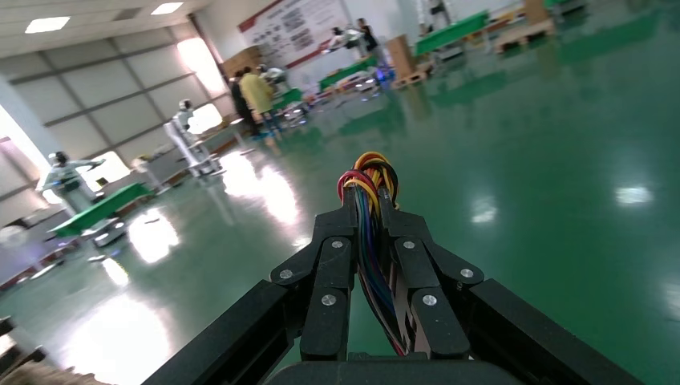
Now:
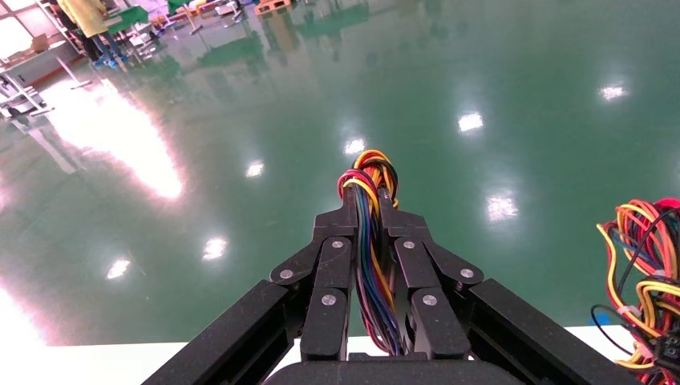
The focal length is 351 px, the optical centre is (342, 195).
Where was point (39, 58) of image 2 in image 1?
[224, 132]
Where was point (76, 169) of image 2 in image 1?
[235, 220]
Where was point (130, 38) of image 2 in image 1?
[286, 114]
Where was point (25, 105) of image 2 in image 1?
[208, 168]
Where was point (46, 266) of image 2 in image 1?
[207, 303]
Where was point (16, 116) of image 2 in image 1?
[202, 176]
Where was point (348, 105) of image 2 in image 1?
[488, 173]
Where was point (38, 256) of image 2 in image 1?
[202, 293]
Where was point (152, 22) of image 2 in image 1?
[305, 100]
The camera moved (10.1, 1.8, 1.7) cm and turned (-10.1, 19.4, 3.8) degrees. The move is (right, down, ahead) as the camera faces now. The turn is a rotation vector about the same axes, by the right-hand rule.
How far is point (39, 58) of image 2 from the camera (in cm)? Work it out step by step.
Same point in image 1: (224, 132)
Lens distortion: small
Corrected for the turn = (224, 132) rotated by (10.1, -19.4, -3.8) degrees = (48, 59)
Shift in x = 48 - 39 = 9 px, too small to triangulate
Estimated depth: about 649.5 cm
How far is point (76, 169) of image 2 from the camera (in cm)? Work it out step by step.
Same point in image 1: (235, 220)
Lens distortion: small
Corrected for the turn = (235, 220) rotated by (10.1, -19.4, -3.8) degrees = (83, 169)
Shift in x = 83 - 76 = 7 px, too small to triangulate
Estimated depth: about 333.1 cm
